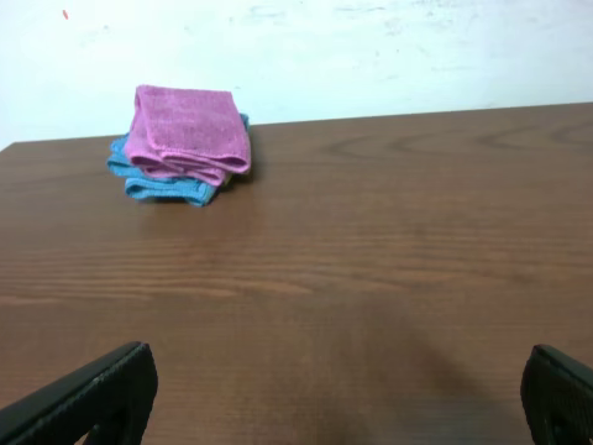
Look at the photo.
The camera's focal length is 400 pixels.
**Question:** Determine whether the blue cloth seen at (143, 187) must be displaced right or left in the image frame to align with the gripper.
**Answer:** right

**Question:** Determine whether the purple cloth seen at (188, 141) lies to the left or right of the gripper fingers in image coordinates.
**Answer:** left

